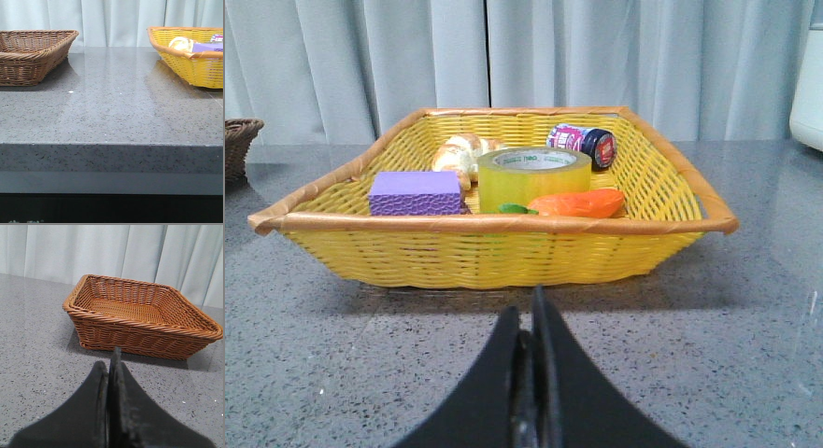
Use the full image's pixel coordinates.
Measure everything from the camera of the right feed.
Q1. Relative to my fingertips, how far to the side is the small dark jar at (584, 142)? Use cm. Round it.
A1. 7 centimeters to the right.

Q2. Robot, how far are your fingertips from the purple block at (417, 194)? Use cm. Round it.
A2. 21 centimeters.

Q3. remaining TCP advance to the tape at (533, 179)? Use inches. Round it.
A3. 11 inches.

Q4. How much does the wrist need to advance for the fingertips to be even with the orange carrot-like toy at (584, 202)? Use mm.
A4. 265 millimeters.

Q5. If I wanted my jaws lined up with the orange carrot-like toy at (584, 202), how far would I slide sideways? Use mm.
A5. 49 millimeters to the right.

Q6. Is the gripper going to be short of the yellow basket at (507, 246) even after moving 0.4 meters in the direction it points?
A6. No.

